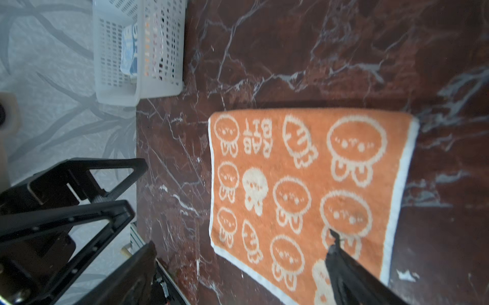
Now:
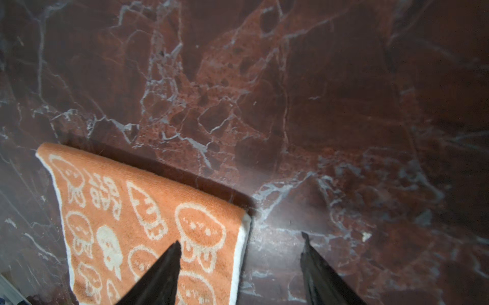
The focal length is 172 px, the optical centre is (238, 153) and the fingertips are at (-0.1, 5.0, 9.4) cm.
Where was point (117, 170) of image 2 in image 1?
[278, 110]
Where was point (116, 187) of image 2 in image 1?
[271, 127]
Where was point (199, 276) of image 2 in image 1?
[351, 193]
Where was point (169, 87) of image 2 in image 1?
[342, 30]
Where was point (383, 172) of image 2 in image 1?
out of view
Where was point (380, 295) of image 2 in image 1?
out of view
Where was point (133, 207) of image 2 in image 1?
[284, 142]
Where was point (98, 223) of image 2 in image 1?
[246, 167]
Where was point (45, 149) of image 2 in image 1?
[216, 114]
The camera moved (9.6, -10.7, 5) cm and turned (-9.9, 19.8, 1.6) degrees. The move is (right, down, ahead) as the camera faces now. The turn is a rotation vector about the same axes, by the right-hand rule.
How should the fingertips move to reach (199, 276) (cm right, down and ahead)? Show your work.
Same point in image 1: (351, 193)
Lens distortion: small
Without the rotation = (351, 193) rotated by (9.9, -19.8, -1.6) degrees = (278, 157)
Shift in y = 157 - 276 = -119 px
Pixels from centre = 157 - 153 = 4 px
Depth = (focal length * move down - pixels from centre * move ahead) / shift = (172 * (-10.7) - 4 * 5) / (-119) = (-1840.4 - 20) / (-119) = -1860.4 / (-119) = 15.6 cm
Right of the camera ~ -3.5 cm
Down from the camera ~ 10.4 cm
Offset = (right, down, depth) - fingertips = (-3.5, 10.4, 15.6) - (-0.1, 5.0, 9.4) = (-3.4, 5.4, 6.2) cm
Between the fingers? no
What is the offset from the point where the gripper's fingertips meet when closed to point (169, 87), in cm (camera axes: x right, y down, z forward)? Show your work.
Same point in image 1: (342, 30)
Lens distortion: small
Without the rotation = (342, 30) rotated by (9.9, -19.8, -1.6) degrees = (278, -1)
Shift in x = 278 - 169 = 109 px
Pixels from centre = 278 - 238 = 40 px
Depth = (focal length * move right - pixels from centre * move ahead) / shift = (172 * 9.6 - 40 * 5) / 109 = (1651.2 - 200) / 109 = 1451.2 / 109 = 13.3 cm
Right of the camera ~ -5.4 cm
Down from the camera ~ -4.8 cm
Offset = (right, down, depth) - fingertips = (-5.4, -4.8, 13.3) - (-0.1, 5.0, 9.4) = (-5.3, -9.8, 3.9) cm
Between the fingers? no
